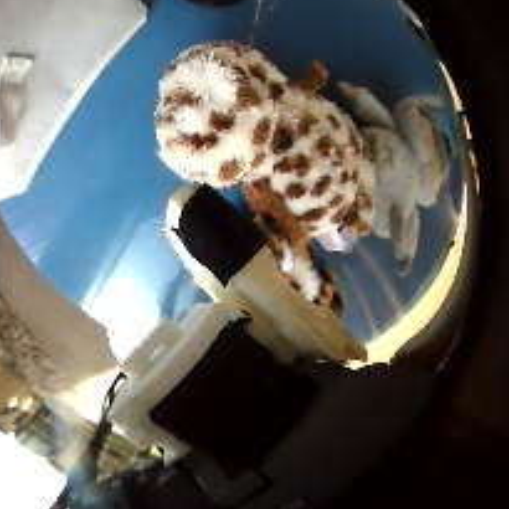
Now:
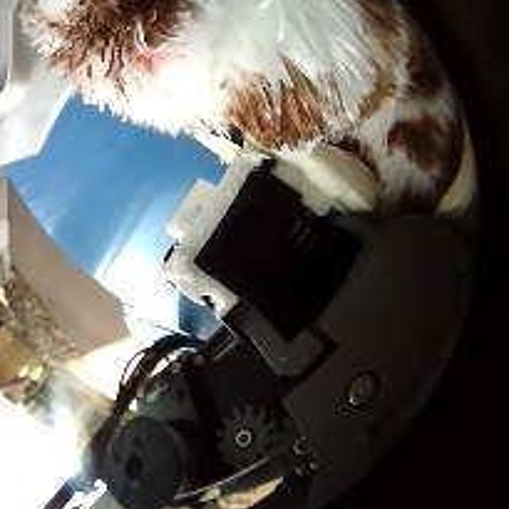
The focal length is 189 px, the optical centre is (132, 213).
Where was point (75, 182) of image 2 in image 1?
[58, 220]
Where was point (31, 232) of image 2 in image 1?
[16, 260]
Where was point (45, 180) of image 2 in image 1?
[31, 216]
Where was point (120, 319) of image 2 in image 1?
[108, 349]
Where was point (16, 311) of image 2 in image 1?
[3, 340]
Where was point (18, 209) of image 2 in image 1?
[4, 237]
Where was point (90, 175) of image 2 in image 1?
[71, 214]
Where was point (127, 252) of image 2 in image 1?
[107, 283]
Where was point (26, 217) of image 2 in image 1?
[11, 245]
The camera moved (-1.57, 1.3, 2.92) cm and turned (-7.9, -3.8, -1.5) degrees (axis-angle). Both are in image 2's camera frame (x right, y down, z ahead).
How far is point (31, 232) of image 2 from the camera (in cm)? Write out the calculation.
In image 1: (16, 260)
Lens distortion: too large to triangulate
Depth ≈ 219.1 cm
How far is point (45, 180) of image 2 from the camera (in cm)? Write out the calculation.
In image 1: (31, 216)
Lens distortion: too large to triangulate
Depth ≈ 29.9 cm
